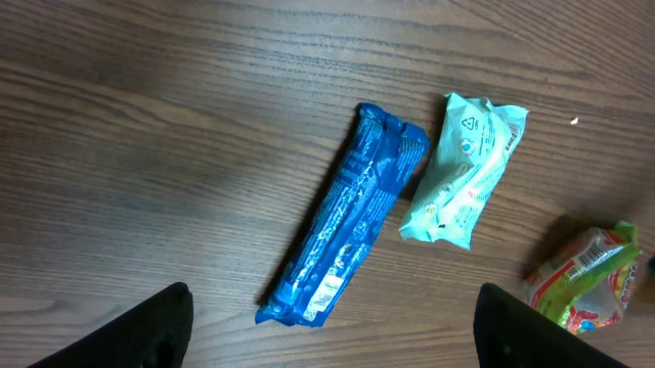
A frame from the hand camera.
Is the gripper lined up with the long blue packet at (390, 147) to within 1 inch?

No.

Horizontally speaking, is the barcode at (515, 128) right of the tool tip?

Yes.

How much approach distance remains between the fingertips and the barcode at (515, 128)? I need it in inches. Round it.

7 inches.

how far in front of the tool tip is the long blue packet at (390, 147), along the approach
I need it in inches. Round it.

6 inches.

